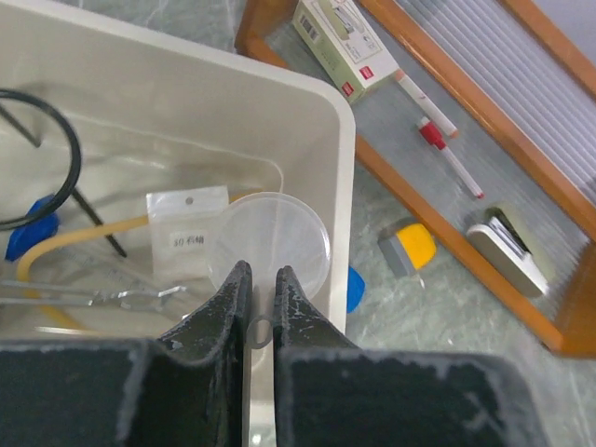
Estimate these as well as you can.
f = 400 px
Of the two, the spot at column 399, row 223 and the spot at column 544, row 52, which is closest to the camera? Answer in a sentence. It's the spot at column 544, row 52.
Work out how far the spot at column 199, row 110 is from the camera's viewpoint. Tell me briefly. Looks like 29.4 cm.
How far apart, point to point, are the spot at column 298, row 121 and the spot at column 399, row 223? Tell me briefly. roughly 19.8 cm
